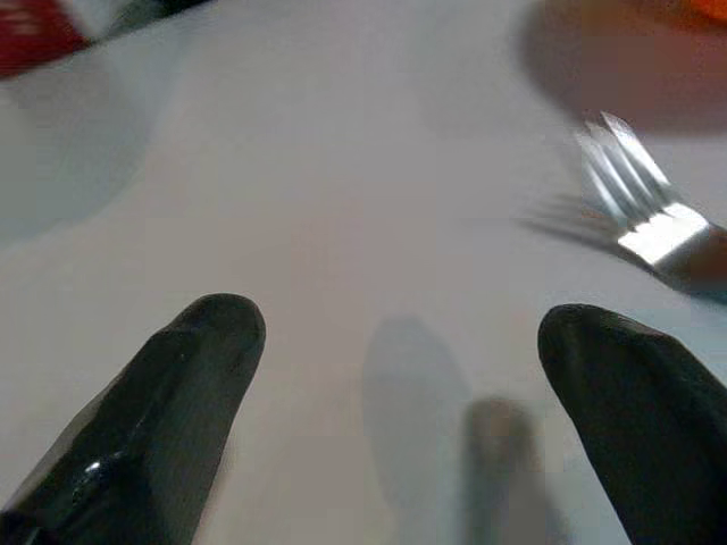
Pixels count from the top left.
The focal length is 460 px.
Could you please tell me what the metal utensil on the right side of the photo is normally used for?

It is normally used for picking up and eating food.

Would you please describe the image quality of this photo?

Somewhat blurry and grainy.

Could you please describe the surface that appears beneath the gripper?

It is a plain, smooth, whitish surface with soft shadows on it.

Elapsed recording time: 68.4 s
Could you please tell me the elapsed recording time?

The elapsed recording time is 68.4 seconds.

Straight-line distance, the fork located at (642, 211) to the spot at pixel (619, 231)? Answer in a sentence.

The fork located at (642, 211) and the spot at pixel (619, 231) sit about 0.011 m from each other.

